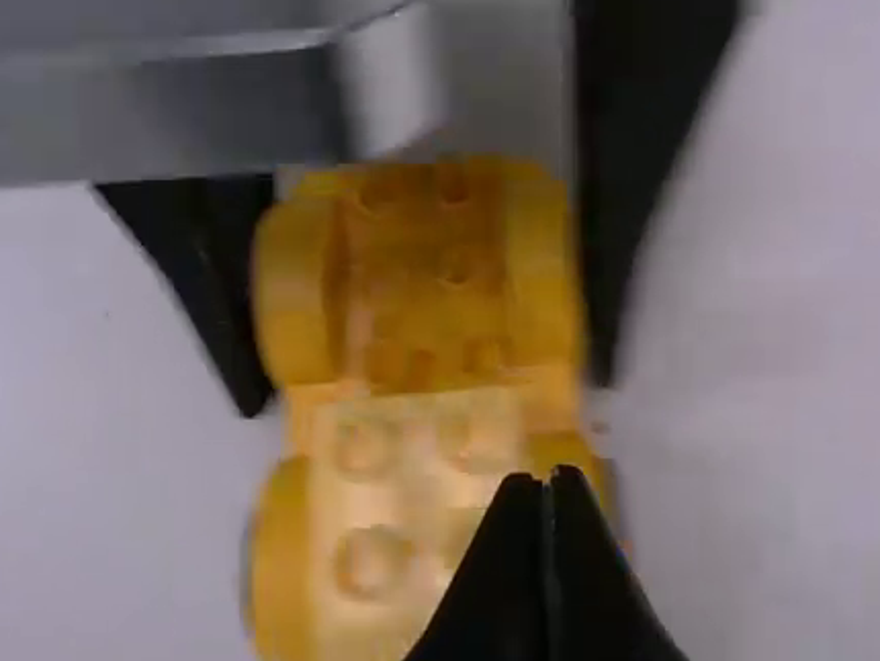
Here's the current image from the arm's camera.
> Estimate the distance between the camera and the pale brick near (381, 543). Round it. Use a full sentence.
The distance from the camera to the pale brick near (381, 543) is 12 cm.
